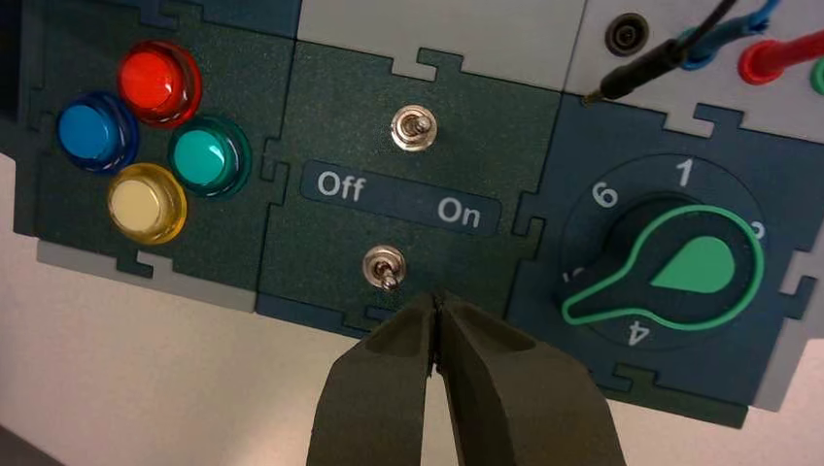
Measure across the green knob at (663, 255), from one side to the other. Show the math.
Real size ≈ 3.8 cm
Opposite edges: (660, 324), (666, 208)
Size in the image = √((666 - 660)² + (324 - 208)²) = 116 px
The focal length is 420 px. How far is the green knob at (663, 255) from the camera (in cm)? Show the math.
Depth = focal length · real size / size in the image = 420 · 3.8 / 116 = 13.8 cm
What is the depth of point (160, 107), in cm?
15.4
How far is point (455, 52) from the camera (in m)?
0.149
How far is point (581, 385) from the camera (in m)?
0.074
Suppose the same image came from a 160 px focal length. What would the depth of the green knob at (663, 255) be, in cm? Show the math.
Depth = focal length · real size / size in the image = 160 · 3.8 / 116 = 5.2 cm
